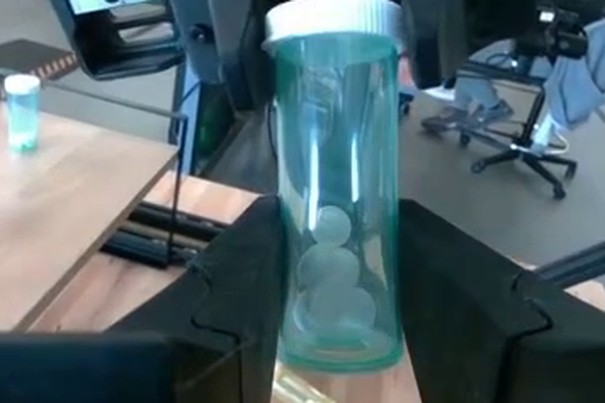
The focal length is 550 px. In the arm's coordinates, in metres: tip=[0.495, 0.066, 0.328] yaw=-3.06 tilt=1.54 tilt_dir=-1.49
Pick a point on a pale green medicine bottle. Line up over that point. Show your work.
Pale green medicine bottle: at (333, 187)
Spot straight below the gripper: (346, 226)
Offset right in the picture ≈ -0.005 m
Offset up in the picture ≈ -0.009 m, ignoring height (the point only appears above the landing spot because of the viewpoint)
Picture right, in the arm's axes = (cos(yaw), sin(yaw)) = (cos(-3.06), sin(-3.06)) = (-0.997, -0.082)
Picture up, in the arm's axes = (-sin(yaw), cos(yaw)) = (0.082, -0.997)
Move = offset right * picture right + offset up * picture up = -0.005 * (-0.997, -0.082) + (-0.009) * (0.082, -0.997) = (0.004, 0.009) m
Target = tip + move = (0.495, 0.066) + (0.004, 0.009) = (0.499, 0.075) m
Distance to move = sqrt(0.004^2 + 0.009^2) = 0.010 m
Lined up already (within 0.02 m)? 0.010 < 0.02, so yes
